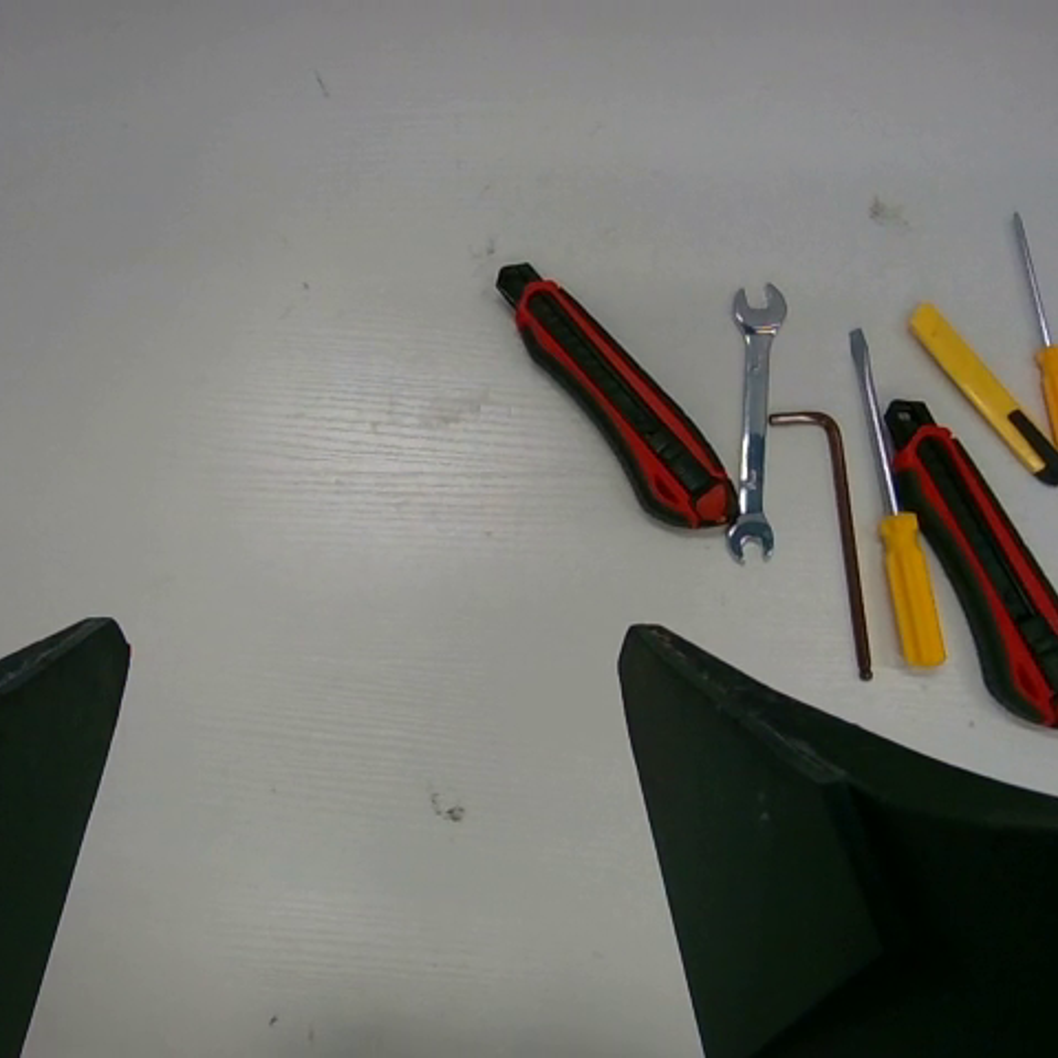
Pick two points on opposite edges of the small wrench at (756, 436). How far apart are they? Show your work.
Actual size ≈ 11.3 cm
Endpoints: (753, 541), (760, 310)
Size in the image = √((760 - 753)² + (541 - 310)²) = 231 px
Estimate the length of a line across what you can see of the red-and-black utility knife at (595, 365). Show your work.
Actual size ≈ 15.4 cm
Endpoints: (521, 265), (714, 526)
Size in the image = √((714 - 521)² + (526 - 265)²) = 325 px
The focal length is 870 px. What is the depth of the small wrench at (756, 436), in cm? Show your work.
Depth = focal length × actual size / size in the image = 870 × 11.3 / 231 = 42.6 cm
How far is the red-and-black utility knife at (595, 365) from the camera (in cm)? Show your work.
Depth = focal length × actual size / size in the image = 870 × 15.4 / 325 = 41.2 cm
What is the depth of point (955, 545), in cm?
37.5
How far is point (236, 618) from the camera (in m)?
0.415
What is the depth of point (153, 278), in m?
0.449
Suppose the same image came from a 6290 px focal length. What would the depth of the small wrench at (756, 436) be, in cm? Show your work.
Depth = focal length × actual size / size in the image = 6290 × 11.3 / 231 = 307.7 cm
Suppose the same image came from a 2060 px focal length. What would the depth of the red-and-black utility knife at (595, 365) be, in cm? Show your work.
Depth = focal length × actual size / size in the image = 2060 × 15.4 / 325 = 97.6 cm
